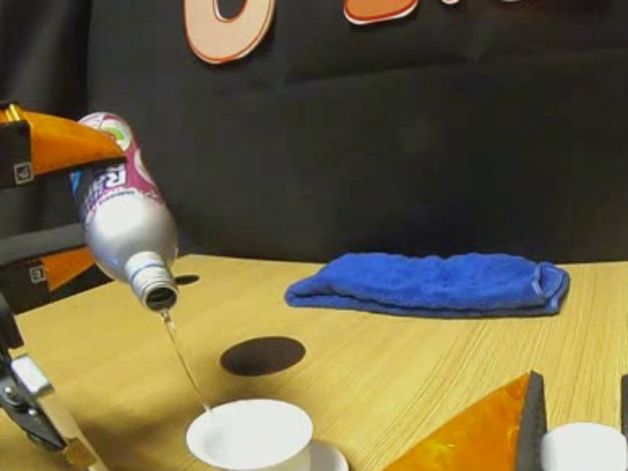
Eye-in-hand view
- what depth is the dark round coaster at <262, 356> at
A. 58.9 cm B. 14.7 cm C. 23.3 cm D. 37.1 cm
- A
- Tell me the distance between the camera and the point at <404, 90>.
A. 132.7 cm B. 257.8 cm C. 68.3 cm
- C
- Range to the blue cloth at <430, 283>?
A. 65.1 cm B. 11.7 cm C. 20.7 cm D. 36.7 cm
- A
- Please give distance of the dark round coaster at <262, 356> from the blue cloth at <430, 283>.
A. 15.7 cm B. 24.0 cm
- B
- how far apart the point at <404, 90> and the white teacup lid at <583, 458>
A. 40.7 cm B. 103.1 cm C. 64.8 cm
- C
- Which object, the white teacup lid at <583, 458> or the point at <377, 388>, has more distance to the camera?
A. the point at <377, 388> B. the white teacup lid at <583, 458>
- A
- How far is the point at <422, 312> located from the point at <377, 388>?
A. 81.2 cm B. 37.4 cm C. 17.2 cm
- C
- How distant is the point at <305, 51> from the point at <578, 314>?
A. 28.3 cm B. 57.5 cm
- B
